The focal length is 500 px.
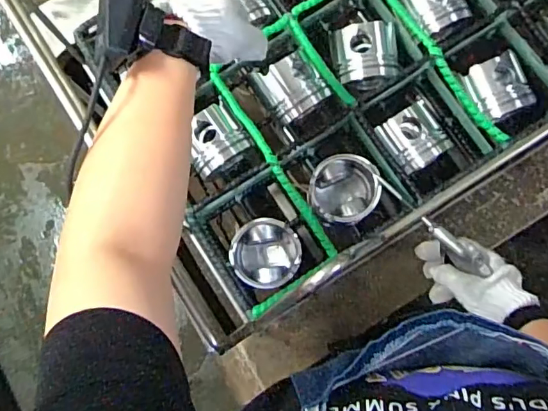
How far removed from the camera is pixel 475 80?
0.70 metres

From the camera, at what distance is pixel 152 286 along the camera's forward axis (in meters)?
0.36

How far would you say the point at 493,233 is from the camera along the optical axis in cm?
70.8

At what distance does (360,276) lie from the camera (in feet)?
2.31

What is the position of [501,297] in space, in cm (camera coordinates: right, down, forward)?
(26.0, 10.5, 58.4)

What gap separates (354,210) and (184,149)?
32.8 cm

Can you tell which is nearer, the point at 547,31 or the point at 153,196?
the point at 153,196

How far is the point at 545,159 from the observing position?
2.364 ft

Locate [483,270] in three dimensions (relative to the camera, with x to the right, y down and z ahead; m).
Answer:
(0.246, 0.077, 0.599)

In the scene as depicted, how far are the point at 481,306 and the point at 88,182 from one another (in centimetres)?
46.2

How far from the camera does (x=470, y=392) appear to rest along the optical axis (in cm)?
32.0

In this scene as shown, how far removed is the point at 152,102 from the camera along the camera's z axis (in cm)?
39.6

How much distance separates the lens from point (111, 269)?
1.141 feet

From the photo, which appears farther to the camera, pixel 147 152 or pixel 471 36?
pixel 471 36

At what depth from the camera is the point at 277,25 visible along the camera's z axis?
27.66 inches

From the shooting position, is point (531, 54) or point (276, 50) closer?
point (531, 54)

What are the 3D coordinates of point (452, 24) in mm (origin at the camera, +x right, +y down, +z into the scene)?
(254, -258, 721)

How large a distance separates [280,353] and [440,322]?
37.5 cm

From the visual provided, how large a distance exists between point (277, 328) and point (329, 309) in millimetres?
77

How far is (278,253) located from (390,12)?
1.240 feet

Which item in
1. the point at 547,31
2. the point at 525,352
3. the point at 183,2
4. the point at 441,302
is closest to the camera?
the point at 525,352

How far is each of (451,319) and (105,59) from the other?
317 mm

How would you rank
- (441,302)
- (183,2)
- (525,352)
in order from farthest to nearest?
1. (441,302)
2. (183,2)
3. (525,352)
